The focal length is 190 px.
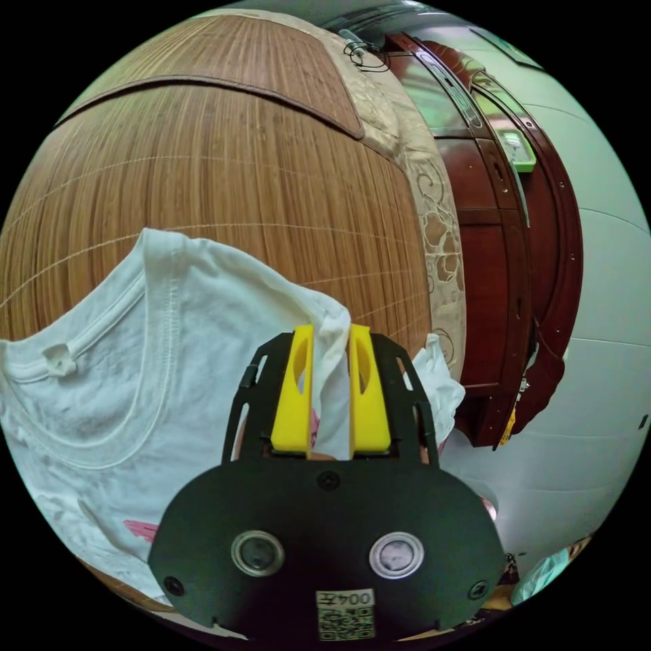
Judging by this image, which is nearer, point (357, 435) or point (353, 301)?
point (357, 435)

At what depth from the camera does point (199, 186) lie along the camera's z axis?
121 mm

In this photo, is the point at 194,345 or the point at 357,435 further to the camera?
the point at 194,345

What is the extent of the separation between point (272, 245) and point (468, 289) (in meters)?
0.714

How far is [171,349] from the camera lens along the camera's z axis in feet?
0.394

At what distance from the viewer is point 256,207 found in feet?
0.543

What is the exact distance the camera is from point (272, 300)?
18.1cm

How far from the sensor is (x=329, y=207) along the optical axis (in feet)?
0.778

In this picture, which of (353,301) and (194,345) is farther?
(353,301)

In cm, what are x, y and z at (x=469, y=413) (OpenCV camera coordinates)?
(77.2, 44.8, 81.2)

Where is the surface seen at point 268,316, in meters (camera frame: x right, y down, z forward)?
(-0.058, -0.015, 0.180)

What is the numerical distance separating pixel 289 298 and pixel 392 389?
5.53 inches

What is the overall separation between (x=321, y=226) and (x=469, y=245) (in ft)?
2.086

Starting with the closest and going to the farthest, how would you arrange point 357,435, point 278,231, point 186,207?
point 357,435, point 186,207, point 278,231

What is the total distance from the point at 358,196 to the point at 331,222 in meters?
0.102

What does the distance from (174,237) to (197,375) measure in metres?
0.112

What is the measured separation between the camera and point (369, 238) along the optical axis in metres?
0.307

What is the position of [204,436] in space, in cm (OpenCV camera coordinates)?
(-11.4, 9.7, 13.9)

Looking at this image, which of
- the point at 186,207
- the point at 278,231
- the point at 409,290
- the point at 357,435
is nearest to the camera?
the point at 357,435

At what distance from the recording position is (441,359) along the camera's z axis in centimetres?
54.9

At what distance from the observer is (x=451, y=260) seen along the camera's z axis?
533 mm

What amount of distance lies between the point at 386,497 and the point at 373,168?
487mm

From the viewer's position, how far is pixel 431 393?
38.0 centimetres
